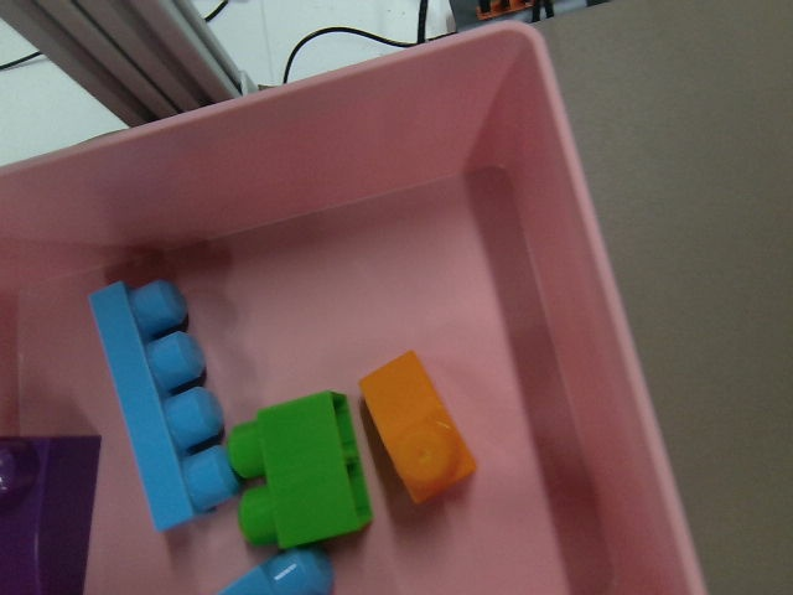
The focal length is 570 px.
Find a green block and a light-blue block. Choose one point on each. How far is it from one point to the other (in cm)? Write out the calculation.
Green block: at (299, 445), depth ≈ 26.7 cm
Light-blue block: at (188, 476), depth ≈ 27.5 cm
Gap across the image ≈ 5.7 cm
Depth gap = 27.5 - 26.7 = 0.8 cm
Distance = √(gap across the image² + depth gap²) = √(5.7² + 0.8²) = 5.8 cm
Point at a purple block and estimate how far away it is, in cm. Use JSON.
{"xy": [47, 474], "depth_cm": 28.6}
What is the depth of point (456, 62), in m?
0.236
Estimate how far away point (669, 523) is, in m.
0.176
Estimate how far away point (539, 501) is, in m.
0.274
